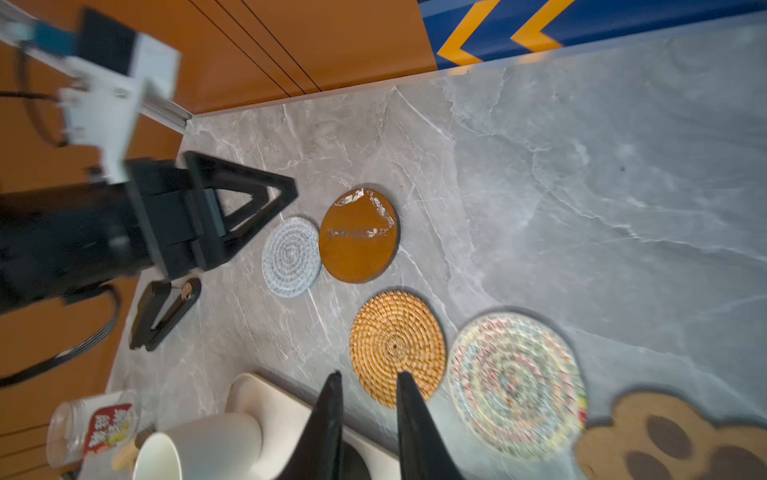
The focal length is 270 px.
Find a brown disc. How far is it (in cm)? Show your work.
Position in the image: (360, 224)
Edge pixels: (358, 188), (358, 283)
Size in pixels = 283 - 188 = 95 px
Physical size ≈ 10.8 cm
Depth = focal length * physical size / size in pixels = 270 * 10.8 / 95 = 30.7 cm
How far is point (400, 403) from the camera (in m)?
0.08
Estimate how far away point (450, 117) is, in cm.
31.4
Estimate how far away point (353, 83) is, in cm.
42.2
